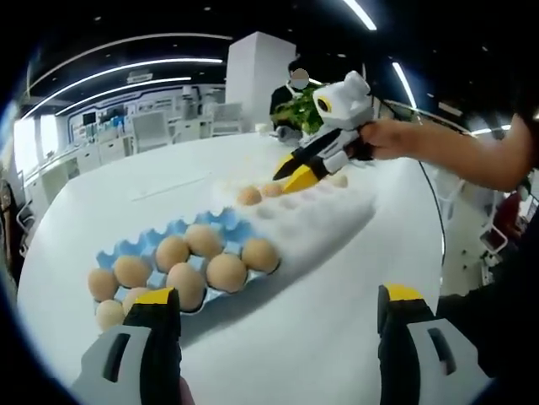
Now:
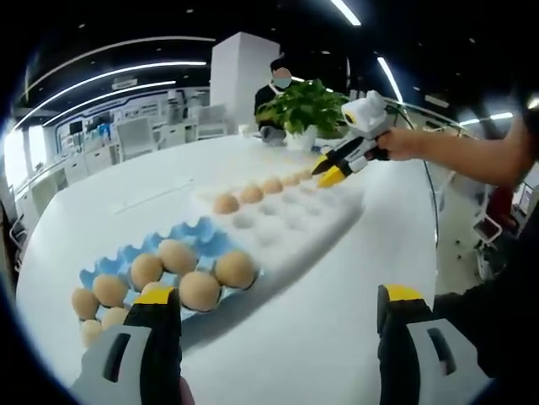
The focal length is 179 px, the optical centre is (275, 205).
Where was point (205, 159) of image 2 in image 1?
[223, 154]
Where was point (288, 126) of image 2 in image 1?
[305, 127]
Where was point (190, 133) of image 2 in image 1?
[205, 129]
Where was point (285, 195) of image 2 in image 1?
[305, 191]
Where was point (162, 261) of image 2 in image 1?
[190, 245]
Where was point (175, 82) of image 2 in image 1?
[191, 78]
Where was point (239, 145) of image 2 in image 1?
[256, 143]
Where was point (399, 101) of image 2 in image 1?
[413, 107]
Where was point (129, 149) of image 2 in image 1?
[143, 142]
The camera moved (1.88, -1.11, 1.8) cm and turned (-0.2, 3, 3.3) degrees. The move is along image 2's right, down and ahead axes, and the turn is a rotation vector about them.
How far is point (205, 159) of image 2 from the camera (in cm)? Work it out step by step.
Match in image 1: (223, 154)
Lens distortion: too large to triangulate
Estimated depth ≈ 63.6 cm
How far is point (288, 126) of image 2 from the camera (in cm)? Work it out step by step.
Match in image 1: (305, 127)
Lens distortion: too large to triangulate
Estimated depth ≈ 68.4 cm
